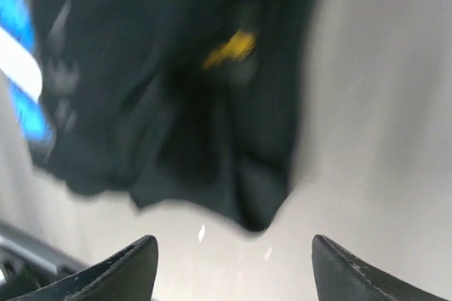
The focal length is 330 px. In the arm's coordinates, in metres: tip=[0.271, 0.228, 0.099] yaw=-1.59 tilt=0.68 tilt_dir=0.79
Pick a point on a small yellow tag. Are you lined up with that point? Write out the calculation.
Small yellow tag: pixel (241, 44)
Spot straight below the gripper: (300, 182)
Offset right in the picture ~ -0.040 m
Offset up in the picture ~ 0.081 m
Picture right, in the arm's axes = (cos(yaw), sin(yaw)) = (cos(-1.59), sin(-1.59)) = (-0.019, -1.000)
Picture up, in the arm's axes = (-sin(yaw), cos(yaw)) = (1.000, -0.019)
Move = offset right * picture right + offset up * picture up = -0.040 * (-0.019, -1.000) + 0.081 * (1.000, -0.019) = (0.082, 0.038) m
New position = tip + move = (0.271, 0.228) + (0.082, 0.038) = (0.353, 0.266) m
Length of the move = sqrt(0.082**2 + 0.038**2) = 0.090 m
Lined up (within 0.02 m)? 0.090 >= 0.02, so no
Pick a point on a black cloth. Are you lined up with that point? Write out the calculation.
Black cloth: pixel (156, 132)
Spot straight below the gripper: (300, 182)
Offset right in the picture ~ -0.067 m
Offset up in the picture ~ 0.036 m
Picture right, in the arm's axes = (cos(yaw), sin(yaw)) = (cos(-1.59), sin(-1.59)) = (-0.019, -1.000)
Picture up, in the arm's axes = (-sin(yaw), cos(yaw)) = (1.000, -0.019)
Move = offset right * picture right + offset up * picture up = -0.067 * (-0.019, -1.000) + 0.036 * (1.000, -0.019) = (0.037, 0.066) m
New position = tip + move = (0.271, 0.228) + (0.037, 0.066) = (0.308, 0.294) m
Length of the move = sqrt(0.037**2 + 0.066**2) = 0.076 m
Lined up (within 0.02 m)? 0.076 >= 0.02, so no
